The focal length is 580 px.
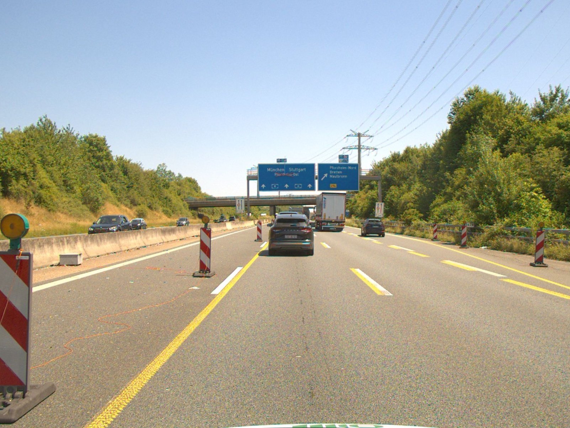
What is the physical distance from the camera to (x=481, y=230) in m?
35.9

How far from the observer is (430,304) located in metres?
10.2

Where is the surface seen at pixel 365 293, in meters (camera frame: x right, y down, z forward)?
(1.64, 1.54, 11.70)

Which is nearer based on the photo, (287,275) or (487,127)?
(287,275)

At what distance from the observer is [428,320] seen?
28.1ft

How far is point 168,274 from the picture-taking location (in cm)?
1518

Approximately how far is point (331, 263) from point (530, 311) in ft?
32.8

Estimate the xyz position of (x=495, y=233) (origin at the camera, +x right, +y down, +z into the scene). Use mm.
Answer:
(11822, 1059, 31940)

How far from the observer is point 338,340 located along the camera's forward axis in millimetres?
7181

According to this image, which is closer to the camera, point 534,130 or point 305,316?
point 305,316

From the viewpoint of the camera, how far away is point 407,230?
54.9m

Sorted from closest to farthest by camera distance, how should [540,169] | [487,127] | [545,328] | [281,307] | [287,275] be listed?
1. [545,328]
2. [281,307]
3. [287,275]
4. [540,169]
5. [487,127]

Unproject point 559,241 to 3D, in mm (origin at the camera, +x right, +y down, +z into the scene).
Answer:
(11652, 1137, 23990)

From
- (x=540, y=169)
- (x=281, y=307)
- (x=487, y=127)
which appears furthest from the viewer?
(x=487, y=127)

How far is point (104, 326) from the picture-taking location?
7897 millimetres

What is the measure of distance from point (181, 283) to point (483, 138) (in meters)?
43.2

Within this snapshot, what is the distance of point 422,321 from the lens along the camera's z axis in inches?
334

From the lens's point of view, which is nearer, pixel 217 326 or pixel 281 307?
pixel 217 326

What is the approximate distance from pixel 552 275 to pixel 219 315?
10.9 m

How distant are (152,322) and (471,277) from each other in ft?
31.6

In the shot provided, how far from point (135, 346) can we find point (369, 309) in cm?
416

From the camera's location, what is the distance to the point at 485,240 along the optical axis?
107 feet

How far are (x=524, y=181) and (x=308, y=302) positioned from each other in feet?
100
